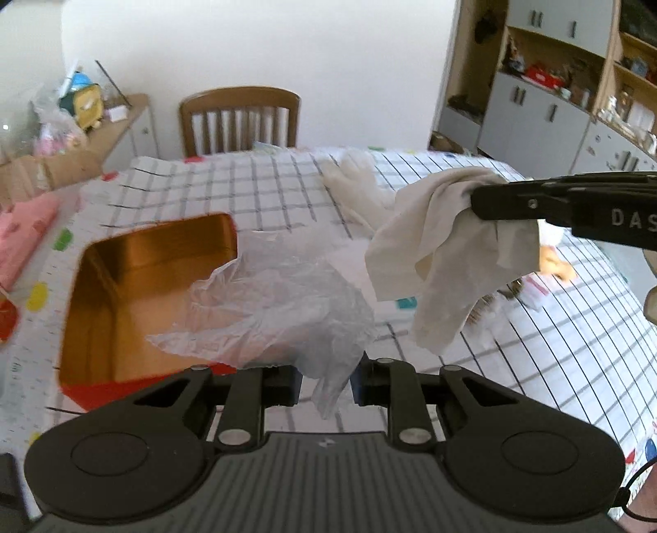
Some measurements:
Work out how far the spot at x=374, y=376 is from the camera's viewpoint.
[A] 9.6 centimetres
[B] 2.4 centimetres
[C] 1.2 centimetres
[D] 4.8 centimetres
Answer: A
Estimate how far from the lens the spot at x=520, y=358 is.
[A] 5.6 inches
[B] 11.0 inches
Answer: B
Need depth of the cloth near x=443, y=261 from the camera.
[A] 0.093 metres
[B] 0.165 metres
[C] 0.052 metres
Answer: B
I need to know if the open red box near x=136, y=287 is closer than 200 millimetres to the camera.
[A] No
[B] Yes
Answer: A
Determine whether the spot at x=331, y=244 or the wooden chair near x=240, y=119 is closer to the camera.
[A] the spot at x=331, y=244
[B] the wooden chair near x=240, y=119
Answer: A
